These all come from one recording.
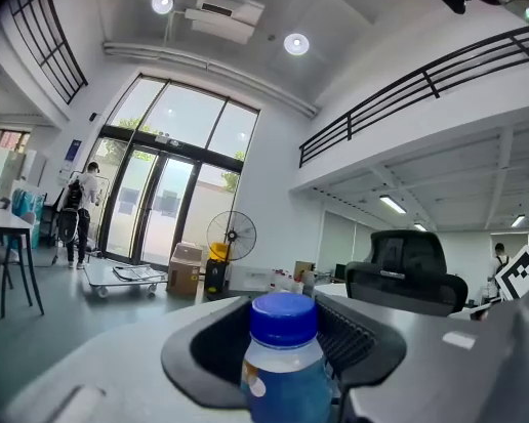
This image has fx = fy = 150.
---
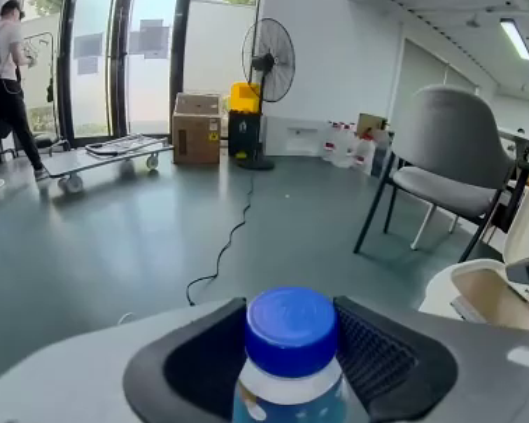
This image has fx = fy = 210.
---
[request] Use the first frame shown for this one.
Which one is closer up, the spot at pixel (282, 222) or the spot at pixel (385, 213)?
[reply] spot at pixel (282, 222)
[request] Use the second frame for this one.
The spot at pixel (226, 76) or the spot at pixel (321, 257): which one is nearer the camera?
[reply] spot at pixel (321, 257)
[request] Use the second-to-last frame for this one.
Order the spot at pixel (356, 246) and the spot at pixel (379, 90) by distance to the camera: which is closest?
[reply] spot at pixel (379, 90)
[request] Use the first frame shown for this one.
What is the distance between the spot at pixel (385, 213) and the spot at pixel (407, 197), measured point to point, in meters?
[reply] 1.82
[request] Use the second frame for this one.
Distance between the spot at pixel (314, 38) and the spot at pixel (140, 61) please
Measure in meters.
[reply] 2.31
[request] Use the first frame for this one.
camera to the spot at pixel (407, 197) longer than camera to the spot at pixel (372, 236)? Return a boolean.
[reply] True
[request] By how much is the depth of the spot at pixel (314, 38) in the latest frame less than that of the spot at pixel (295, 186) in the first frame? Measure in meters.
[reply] 1.32
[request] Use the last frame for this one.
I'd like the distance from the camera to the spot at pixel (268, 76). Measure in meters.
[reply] 2.16
